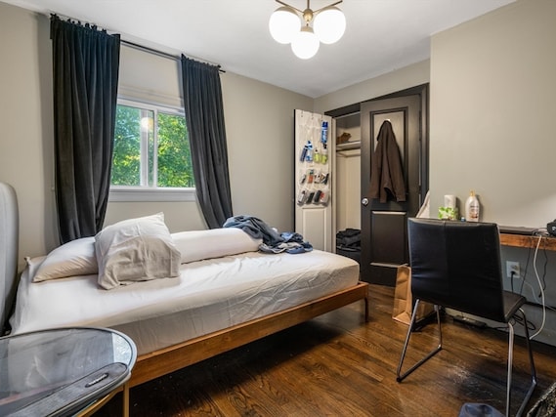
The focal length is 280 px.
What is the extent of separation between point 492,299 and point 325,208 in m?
2.67

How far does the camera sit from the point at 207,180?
119 inches

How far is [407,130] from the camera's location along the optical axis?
3066mm

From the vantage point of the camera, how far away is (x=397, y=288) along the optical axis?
243cm

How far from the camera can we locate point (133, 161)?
2.80m

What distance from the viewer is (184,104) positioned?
2.94 meters

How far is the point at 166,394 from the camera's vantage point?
1511 millimetres

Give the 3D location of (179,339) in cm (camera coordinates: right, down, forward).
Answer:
(-49, 66, 142)

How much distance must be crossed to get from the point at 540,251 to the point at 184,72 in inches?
136

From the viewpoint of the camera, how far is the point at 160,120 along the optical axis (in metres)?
2.95

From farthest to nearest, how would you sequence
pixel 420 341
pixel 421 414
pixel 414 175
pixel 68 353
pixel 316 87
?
pixel 316 87, pixel 414 175, pixel 420 341, pixel 421 414, pixel 68 353

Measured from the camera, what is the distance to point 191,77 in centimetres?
293

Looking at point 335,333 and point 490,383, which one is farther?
point 335,333

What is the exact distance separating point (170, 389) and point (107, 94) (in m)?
2.36

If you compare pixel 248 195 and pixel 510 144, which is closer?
pixel 510 144

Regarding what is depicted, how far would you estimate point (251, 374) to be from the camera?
1.67 metres

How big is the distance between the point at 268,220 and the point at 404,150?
5.96ft

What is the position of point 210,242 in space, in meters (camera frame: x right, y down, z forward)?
(-0.53, 0.27, 2.24)

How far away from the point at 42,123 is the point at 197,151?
126 centimetres

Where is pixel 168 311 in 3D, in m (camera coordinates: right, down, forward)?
(-0.54, 0.50, 1.39)

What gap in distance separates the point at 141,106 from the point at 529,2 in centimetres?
330

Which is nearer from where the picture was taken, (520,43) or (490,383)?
(490,383)

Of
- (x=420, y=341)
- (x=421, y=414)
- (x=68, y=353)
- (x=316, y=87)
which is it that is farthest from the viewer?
(x=316, y=87)
